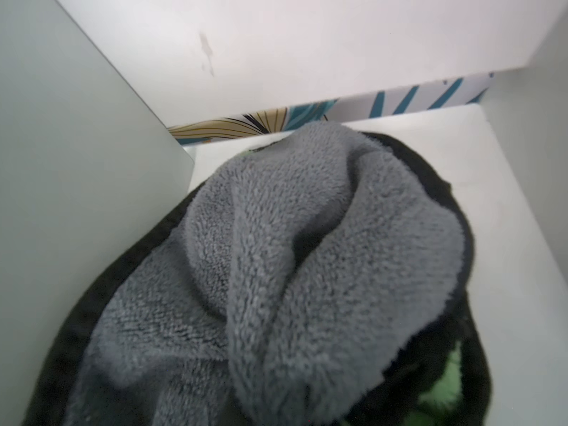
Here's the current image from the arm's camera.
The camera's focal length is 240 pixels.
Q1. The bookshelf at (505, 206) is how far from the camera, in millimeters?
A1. It's 109 mm away.

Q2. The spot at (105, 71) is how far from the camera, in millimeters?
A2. It's 97 mm away.

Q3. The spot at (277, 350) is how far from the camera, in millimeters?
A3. It's 67 mm away.

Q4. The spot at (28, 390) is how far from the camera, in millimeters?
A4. It's 63 mm away.

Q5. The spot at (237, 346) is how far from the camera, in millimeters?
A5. It's 68 mm away.

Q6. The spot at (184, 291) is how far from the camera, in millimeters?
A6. It's 75 mm away.

